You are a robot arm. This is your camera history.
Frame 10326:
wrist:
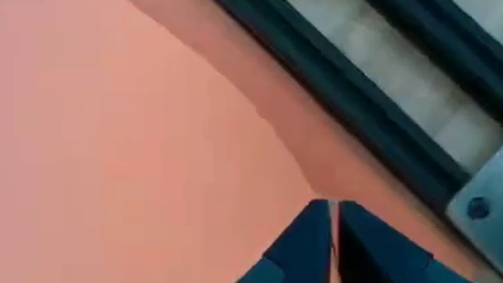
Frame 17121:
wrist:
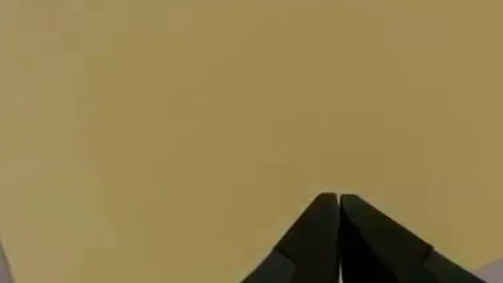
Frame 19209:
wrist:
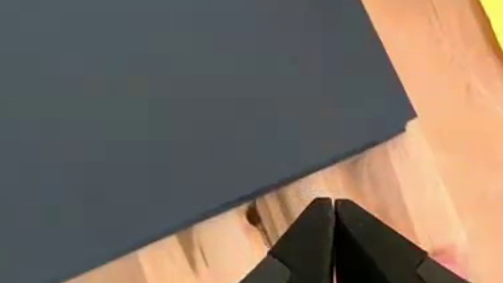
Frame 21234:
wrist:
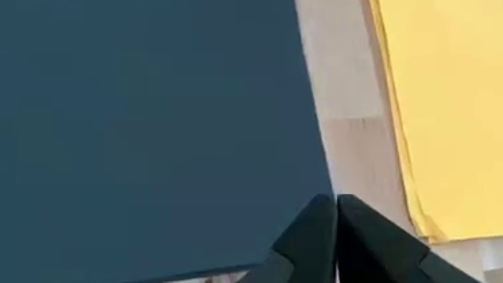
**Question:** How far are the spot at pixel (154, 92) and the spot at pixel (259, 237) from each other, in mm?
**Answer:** About 112 millimetres.

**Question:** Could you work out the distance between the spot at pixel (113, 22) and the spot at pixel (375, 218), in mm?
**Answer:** About 258 millimetres.

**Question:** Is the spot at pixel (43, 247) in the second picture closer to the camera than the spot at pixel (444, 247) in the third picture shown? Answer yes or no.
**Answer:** No.

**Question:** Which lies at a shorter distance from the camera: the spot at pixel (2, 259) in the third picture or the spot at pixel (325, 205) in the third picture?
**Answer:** The spot at pixel (325, 205) in the third picture.

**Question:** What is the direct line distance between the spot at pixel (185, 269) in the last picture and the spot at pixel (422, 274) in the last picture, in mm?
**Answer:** About 199 millimetres.

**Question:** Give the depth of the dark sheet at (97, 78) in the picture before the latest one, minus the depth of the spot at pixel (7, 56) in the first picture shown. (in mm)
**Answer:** -33 millimetres.

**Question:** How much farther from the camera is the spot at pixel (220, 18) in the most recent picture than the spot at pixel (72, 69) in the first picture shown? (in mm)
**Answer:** 86 millimetres.

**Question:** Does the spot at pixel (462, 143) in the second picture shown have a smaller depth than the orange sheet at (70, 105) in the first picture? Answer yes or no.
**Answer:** Yes.

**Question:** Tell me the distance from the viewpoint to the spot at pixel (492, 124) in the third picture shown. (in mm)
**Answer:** About 182 millimetres.

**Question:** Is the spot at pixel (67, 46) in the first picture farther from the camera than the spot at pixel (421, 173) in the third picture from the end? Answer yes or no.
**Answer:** Yes.

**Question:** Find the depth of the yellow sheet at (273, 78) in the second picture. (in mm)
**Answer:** About 200 millimetres.

